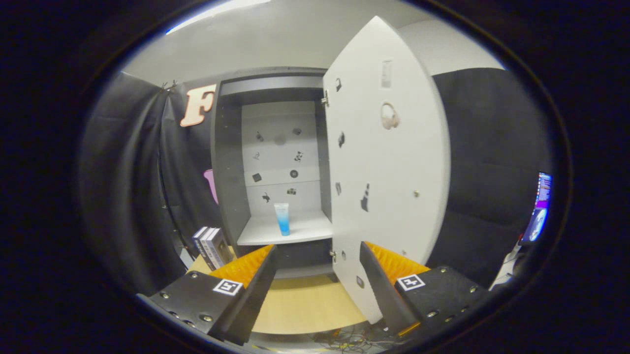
please estimate depth for the white shelf at pixel (305, 229)
Answer in inches. Answer: 22.3 inches
please estimate depth for the blue-and-white tube at pixel (282, 219)
Answer in inches. Answer: 20.4 inches
please estimate depth for the surface at (214, 263)
Answer in inches. Answer: 22.7 inches
please estimate depth for the surface at (324, 300)
Answer in inches. Answer: 19.1 inches
please estimate depth for the surface at (394, 110)
Answer in inches. Answer: 7.7 inches
please estimate depth for the surface at (300, 154)
Answer in inches. Answer: 29.6 inches
Which object has the greater depth, the surface at (362, 153) or the grey cabinet at pixel (223, 186)? Answer: The grey cabinet at pixel (223, 186)
Is the surface at (289, 131) in excess of 68 inches from the lens? (Y/N) Answer: N
